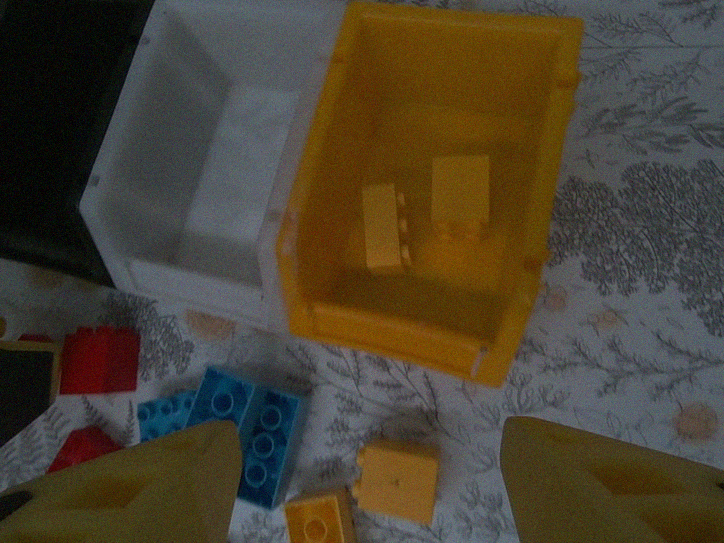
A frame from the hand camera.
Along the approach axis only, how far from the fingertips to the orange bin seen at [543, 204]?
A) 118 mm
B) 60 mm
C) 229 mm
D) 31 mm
A
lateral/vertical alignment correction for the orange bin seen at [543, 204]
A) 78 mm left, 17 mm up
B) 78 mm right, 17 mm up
B
